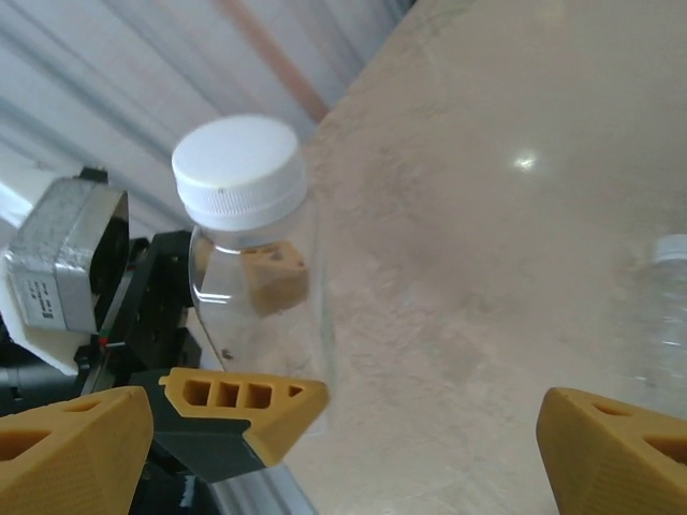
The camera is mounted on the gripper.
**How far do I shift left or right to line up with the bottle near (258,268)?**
left 3.1cm

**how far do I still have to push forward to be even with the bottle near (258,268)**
6.2cm

